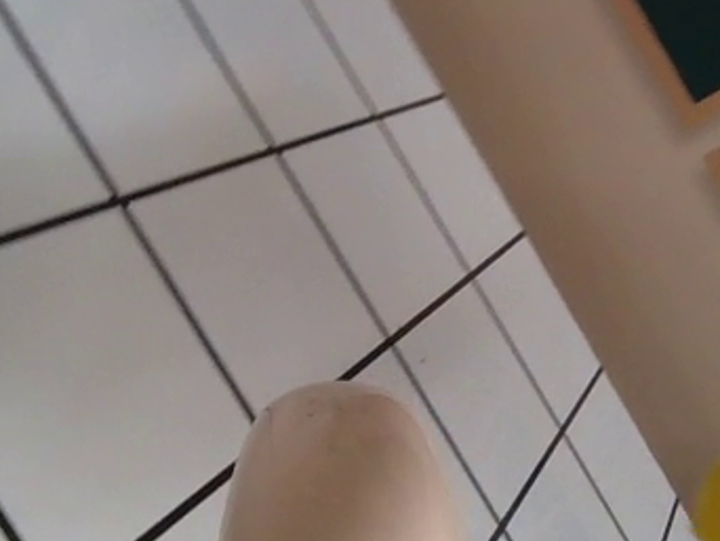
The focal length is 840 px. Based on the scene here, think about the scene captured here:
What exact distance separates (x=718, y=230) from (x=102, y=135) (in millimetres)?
409

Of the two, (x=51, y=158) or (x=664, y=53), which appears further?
(x=664, y=53)

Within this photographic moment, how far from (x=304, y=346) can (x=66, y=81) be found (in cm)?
13.2

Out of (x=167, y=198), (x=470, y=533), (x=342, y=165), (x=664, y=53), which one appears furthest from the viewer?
(x=664, y=53)

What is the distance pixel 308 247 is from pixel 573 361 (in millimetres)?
221

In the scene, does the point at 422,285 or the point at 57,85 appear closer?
the point at 57,85

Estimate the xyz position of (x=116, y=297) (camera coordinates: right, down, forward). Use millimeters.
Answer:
(-81, 9, 273)

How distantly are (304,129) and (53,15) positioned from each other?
12.9 cm

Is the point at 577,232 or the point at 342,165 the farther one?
the point at 577,232

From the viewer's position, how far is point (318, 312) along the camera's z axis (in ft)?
1.145

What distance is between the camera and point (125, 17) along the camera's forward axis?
0.341 metres

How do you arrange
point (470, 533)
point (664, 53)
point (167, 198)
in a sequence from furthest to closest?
point (664, 53) → point (470, 533) → point (167, 198)

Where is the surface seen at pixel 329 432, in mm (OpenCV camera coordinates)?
(-3, 14, 73)

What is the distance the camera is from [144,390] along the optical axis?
26.5 cm

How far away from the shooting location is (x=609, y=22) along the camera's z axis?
0.547 meters

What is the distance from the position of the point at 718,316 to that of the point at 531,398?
0.188 meters

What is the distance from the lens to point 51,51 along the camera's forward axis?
302 mm

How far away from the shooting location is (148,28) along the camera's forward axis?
350 millimetres

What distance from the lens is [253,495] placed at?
0.068 metres

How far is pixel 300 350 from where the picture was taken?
329 millimetres

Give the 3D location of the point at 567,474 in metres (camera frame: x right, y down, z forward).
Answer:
(0.112, 0.110, 0.445)

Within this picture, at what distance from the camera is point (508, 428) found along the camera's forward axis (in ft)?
1.383
